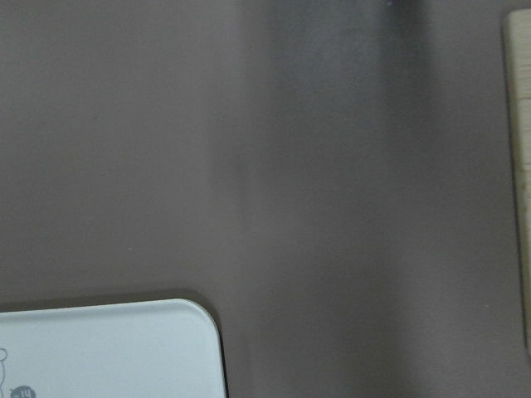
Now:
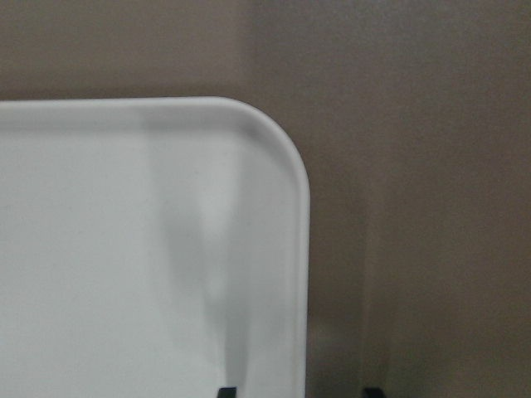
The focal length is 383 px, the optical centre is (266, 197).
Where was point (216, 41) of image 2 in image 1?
[188, 261]
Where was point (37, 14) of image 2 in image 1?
[106, 251]
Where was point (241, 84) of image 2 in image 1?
[200, 279]
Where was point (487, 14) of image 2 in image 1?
[295, 245]
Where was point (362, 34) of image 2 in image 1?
[248, 255]
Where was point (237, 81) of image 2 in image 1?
[199, 277]
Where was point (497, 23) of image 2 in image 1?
[299, 249]
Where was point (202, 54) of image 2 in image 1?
[182, 266]
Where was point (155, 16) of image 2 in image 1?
[161, 251]
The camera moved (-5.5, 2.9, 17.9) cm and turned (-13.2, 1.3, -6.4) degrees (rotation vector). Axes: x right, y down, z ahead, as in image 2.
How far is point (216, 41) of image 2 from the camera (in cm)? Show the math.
In image 1: (188, 261)
Lens distortion: small
With the camera's turn undone = (188, 261) rotated by (13.2, -1.3, 6.4) degrees = (178, 163)
Parallax in y = 163 - 41 = 122 px
Pixels from centre = 163 - 197 = -34 px
Depth = (focal length * move down - pixels from centre * move ahead) / parallax = (383 * 2.9 - (-34) * 17.9) / 122 = (1110.7 - (-608.6)) / 122 = 1719.3 / 122 = 14.1 cm
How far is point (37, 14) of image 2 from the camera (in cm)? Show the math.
In image 1: (106, 251)
Lens distortion: small
With the camera's turn undone = (106, 251) rotated by (13.2, -1.3, 6.4) degrees = (96, 144)
Parallax in y = 144 - 14 = 130 px
Pixels from centre = 144 - 197 = -53 px
Depth = (focal length * move down - pixels from centre * move ahead) / parallax = (383 * 2.9 - (-53) * 17.9) / 130 = (1110.7 - (-948.7)) / 130 = 2059.4 / 130 = 15.8 cm
